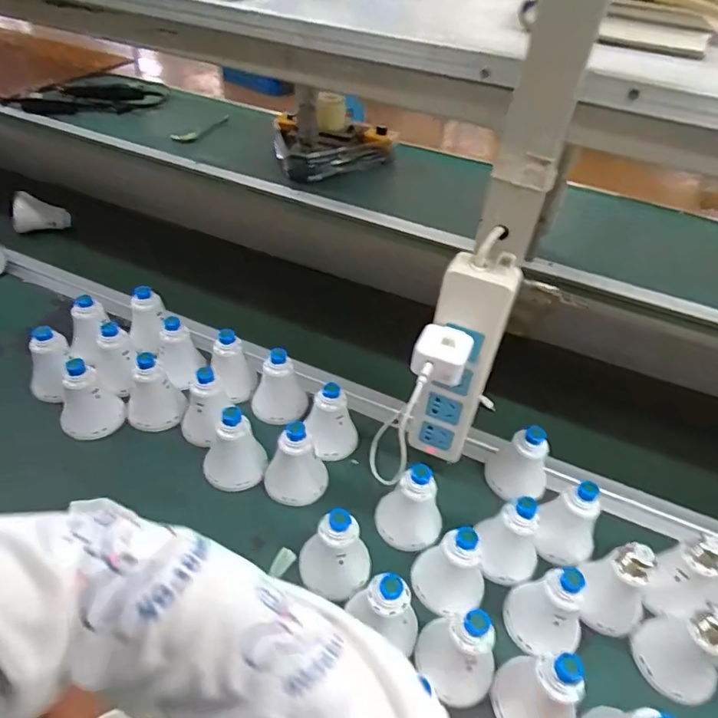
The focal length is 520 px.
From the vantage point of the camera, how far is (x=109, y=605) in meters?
0.234

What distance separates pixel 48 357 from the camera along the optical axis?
23.56 inches

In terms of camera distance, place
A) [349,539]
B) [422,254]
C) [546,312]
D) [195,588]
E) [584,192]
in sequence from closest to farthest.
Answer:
1. [195,588]
2. [349,539]
3. [546,312]
4. [422,254]
5. [584,192]

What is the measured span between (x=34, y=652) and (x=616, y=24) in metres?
0.544

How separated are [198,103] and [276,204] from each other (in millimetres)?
631

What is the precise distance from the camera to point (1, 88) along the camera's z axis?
1562 millimetres

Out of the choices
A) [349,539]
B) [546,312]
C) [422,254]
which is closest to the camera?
[349,539]

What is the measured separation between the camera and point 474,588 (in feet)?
1.545

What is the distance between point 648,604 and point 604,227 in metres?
0.944

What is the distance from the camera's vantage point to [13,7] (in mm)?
538

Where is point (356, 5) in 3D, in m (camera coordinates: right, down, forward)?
(-0.003, -0.369, 0.546)

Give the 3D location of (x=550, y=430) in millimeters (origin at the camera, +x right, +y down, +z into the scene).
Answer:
(245, 92, 671)

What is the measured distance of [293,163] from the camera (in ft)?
3.642

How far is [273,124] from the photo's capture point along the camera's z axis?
4.226 ft

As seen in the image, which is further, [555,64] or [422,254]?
[422,254]

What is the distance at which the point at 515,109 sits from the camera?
1.208 ft

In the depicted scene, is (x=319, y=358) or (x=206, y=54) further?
(x=319, y=358)

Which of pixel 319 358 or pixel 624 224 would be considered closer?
pixel 319 358

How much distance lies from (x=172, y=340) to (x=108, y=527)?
15.09 inches

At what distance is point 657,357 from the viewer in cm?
75.9

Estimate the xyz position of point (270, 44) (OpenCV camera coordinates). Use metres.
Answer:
(-0.075, -0.266, 0.442)

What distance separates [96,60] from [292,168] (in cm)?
97.9

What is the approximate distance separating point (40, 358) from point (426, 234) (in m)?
0.682
